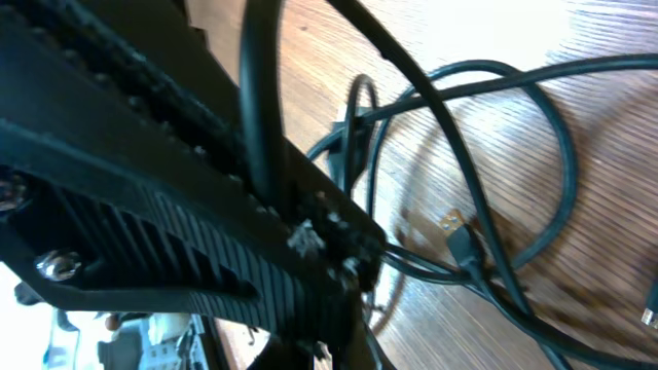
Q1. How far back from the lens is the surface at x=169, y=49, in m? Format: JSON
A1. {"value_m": 0.057}

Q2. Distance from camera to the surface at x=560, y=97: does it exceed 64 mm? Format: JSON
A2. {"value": true}

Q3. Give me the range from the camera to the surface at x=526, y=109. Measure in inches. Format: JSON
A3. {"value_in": 6.3}

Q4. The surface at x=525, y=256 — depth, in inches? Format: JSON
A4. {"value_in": 6.1}

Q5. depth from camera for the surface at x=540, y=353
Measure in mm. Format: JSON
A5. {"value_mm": 149}

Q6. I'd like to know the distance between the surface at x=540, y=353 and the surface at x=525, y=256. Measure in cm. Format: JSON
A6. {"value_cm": 4.3}

